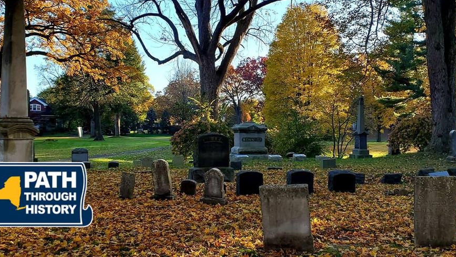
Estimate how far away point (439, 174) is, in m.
7.070
